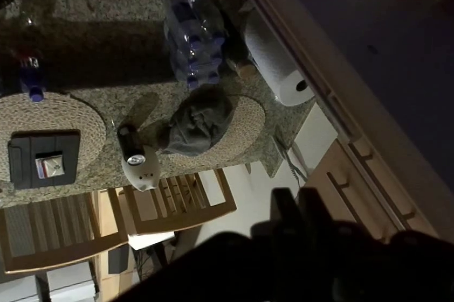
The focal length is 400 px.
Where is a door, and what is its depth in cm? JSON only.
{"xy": [339, 178], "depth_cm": 77.5}
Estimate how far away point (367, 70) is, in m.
0.228
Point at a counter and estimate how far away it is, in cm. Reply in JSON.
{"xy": [96, 95], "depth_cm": 104.4}
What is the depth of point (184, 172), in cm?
149.6
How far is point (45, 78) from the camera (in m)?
0.978
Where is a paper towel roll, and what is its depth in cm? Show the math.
Pixel: (276, 60)
Opposite edges: (247, 21), (300, 104)
Apparent size = sqrt((300 - 247)^2 + (104 - 21)^2) = 98 px
Physical size: about 28.8 cm
Depth = focal length * physical size / apparent size = 400 * 28.8 / 98 = 117.6 cm
